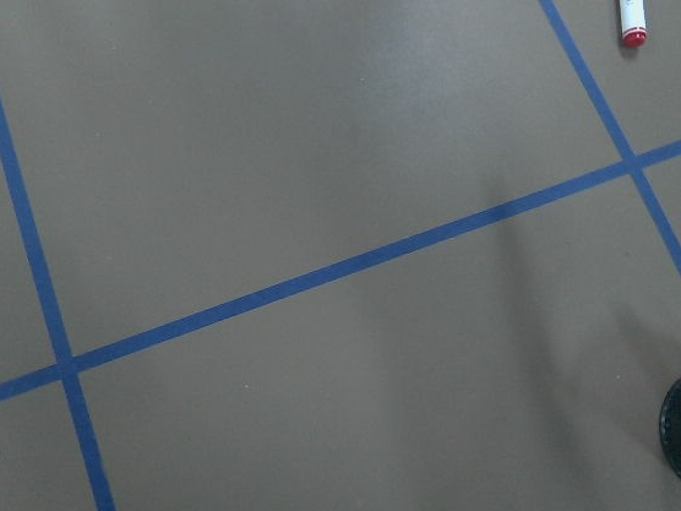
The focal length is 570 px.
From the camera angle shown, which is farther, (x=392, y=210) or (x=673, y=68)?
(x=673, y=68)

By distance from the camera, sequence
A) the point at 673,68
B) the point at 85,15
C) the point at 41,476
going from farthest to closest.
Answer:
the point at 673,68
the point at 85,15
the point at 41,476

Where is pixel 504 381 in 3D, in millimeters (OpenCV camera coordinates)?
(105, 81, 369)

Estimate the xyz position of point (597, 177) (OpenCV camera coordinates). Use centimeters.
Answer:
(18.1, -5.5, 40.3)

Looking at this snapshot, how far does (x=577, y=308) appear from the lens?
383mm

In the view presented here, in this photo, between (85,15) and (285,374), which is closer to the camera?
(285,374)

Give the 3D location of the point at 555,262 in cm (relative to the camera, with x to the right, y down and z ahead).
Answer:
(14.5, 0.5, 38.8)

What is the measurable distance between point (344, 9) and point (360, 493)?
332 mm

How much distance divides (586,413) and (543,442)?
1.36 inches

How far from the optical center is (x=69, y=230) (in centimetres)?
36.8

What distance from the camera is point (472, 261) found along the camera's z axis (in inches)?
15.11

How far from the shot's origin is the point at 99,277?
1.192 ft

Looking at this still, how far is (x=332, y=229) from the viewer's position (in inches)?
15.00

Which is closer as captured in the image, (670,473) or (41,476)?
(41,476)

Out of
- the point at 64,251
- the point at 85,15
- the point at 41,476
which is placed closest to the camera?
the point at 41,476

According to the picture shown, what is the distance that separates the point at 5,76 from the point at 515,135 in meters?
0.357

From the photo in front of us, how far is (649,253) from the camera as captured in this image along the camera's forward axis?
39.4 cm

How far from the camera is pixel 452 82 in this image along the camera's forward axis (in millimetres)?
409

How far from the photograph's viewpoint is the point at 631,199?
401 mm

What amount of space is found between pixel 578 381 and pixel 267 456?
0.205 metres

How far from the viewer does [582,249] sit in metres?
0.391

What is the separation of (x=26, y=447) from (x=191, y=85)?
0.256 meters

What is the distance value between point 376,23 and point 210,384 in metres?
0.279
